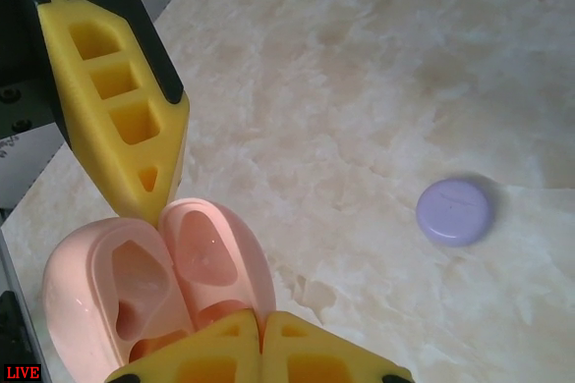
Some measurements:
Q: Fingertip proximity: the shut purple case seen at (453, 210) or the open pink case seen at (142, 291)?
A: the open pink case
